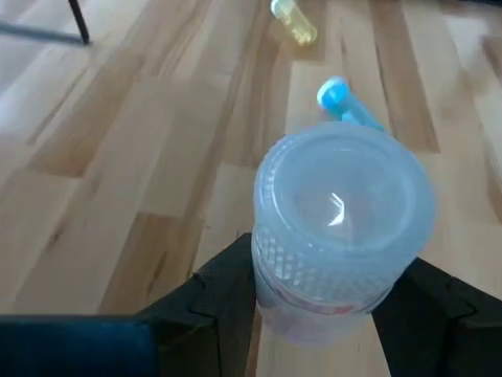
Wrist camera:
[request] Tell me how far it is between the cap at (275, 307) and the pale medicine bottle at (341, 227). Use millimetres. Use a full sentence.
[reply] As the crow flies, the cap at (275, 307) to the pale medicine bottle at (341, 227) is 34 millimeters.
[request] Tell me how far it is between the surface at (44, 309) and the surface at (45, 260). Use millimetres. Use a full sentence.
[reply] As the crow flies, the surface at (44, 309) to the surface at (45, 260) is 29 millimeters.
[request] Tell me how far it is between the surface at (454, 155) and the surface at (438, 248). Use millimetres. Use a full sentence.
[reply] As the crow flies, the surface at (454, 155) to the surface at (438, 248) is 96 millimeters.
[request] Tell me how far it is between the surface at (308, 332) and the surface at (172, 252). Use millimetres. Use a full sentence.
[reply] As the crow flies, the surface at (308, 332) to the surface at (172, 252) is 136 millimeters.
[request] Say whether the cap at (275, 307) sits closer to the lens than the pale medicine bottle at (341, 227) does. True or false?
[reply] False
